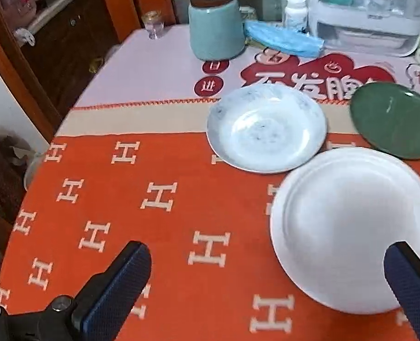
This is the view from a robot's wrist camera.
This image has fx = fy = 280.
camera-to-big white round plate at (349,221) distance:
323 mm
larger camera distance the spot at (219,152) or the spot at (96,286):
The spot at (219,152)
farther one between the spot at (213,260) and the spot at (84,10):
The spot at (84,10)
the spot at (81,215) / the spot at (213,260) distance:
222 mm
